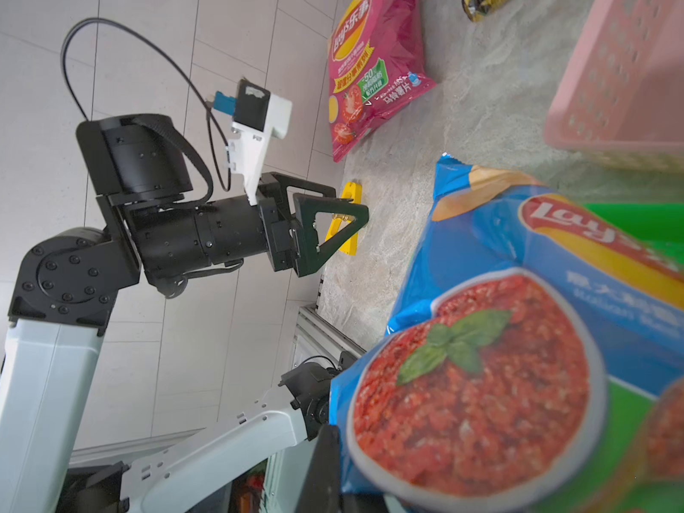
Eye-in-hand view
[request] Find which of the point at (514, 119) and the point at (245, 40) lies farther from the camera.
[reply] The point at (245, 40), by depth.
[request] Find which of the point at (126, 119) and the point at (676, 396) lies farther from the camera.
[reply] The point at (126, 119), by depth.
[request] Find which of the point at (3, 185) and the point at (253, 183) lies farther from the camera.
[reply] The point at (3, 185), by depth.
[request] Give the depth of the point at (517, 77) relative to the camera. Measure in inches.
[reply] Around 13.5 inches.
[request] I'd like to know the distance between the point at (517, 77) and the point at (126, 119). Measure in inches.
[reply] 15.7 inches or so.
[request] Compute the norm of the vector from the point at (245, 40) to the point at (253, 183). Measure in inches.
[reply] Just about 16.9 inches.
